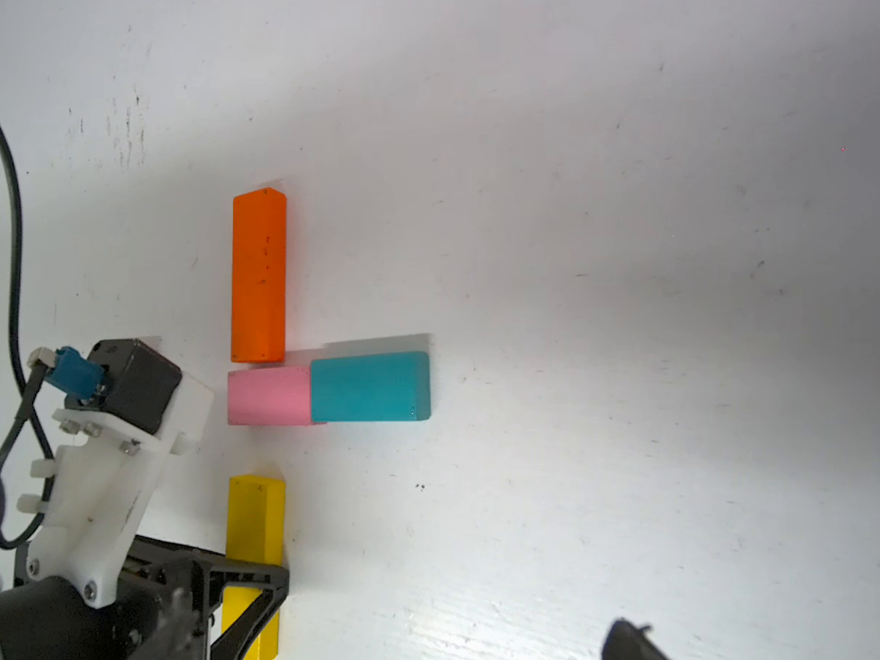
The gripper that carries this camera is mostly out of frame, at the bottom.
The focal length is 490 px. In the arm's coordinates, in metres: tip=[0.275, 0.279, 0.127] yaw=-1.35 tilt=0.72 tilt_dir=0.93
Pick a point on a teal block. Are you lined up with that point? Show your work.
Teal block: pixel (362, 388)
Spot straight below the gripper: (543, 523)
Offset right in the image ≈ -0.077 m
Offset up in the image ≈ 0.051 m
Image right, in the arm's axes = (cos(yaw), sin(yaw)) = (cos(-1.35), sin(-1.35)) = (0.219, -0.976)
Image up, in the arm's axes = (-sin(yaw), cos(yaw)) = (0.976, 0.219)
Move = offset right × image right + offset up × image up = -0.077 × (0.219, -0.976) + 0.051 × (0.976, 0.219) = (0.033, 0.086) m
Goal = tip + move = (0.275, 0.279) + (0.033, 0.086) = (0.308, 0.365) m
Distance to move = √(0.033² + 0.086²) = 0.092 m
Lined up (within 0.02 m)? 0.092 ≥ 0.02, so no
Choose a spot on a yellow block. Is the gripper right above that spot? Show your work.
Yellow block: pixel (255, 494)
Spot straight below the gripper: (543, 523)
Offset right in the image ≈ -0.145 m
Offset up in the image ≈ 0.000 m
Image right, in the arm's axes = (cos(yaw), sin(yaw)) = (cos(-1.35), sin(-1.35)) = (0.219, -0.976)
Image up, in the arm's axes = (-sin(yaw), cos(yaw)) = (0.976, 0.219)
Move = offset right × image right + offset up × image up = -0.145 × (0.219, -0.976) + 0.000 × (0.976, 0.219) = (-0.032, 0.142) m
Goal = tip + move = (0.275, 0.279) + (-0.032, 0.142) = (0.243, 0.421) m
Distance to move = √((-0.032)² + 0.142²) = 0.146 m
Lined up (within 0.02 m)? 0.146 ≥ 0.02, so no
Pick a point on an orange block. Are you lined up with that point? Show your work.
Orange block: pixel (261, 210)
Spot straight below the gripper: (543, 523)
Offset right in the image ≈ -0.142 m
Offset up in the image ≈ 0.140 m
Image right, in the arm's axes = (cos(yaw), sin(yaw)) = (cos(-1.35), sin(-1.35)) = (0.219, -0.976)
Image up, in the arm's axes = (-sin(yaw), cos(yaw)) = (0.976, 0.219)
Move = offset right × image right + offset up × image up = -0.142 × (0.219, -0.976) + 0.140 × (0.976, 0.219) = (0.106, 0.169) m
Goal = tip + move = (0.275, 0.279) + (0.106, 0.169) = (0.381, 0.448) m
Distance to move = √(0.106² + 0.169²) = 0.199 m
Lined up (within 0.02 m)? 0.199 ≥ 0.02, so no
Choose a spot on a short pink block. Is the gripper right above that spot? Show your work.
Short pink block: pixel (270, 394)
Spot straight below the gripper: (543, 523)
Offset right in the image ≈ -0.133 m
Offset up in the image ≈ 0.048 m
Image right, in the arm's axes = (cos(yaw), sin(yaw)) = (cos(-1.35), sin(-1.35)) = (0.219, -0.976)
Image up, in the arm's axes = (-sin(yaw), cos(yaw)) = (0.976, 0.219)
Move = offset right × image right + offset up × image up = -0.133 × (0.219, -0.976) + 0.048 × (0.976, 0.219) = (0.018, 0.140) m
Goal = tip + move = (0.275, 0.279) + (0.018, 0.140) = (0.293, 0.419) m
Distance to move = √(0.018² + 0.140²) = 0.141 m
Lined up (within 0.02 m)? 0.141 ≥ 0.02, so no
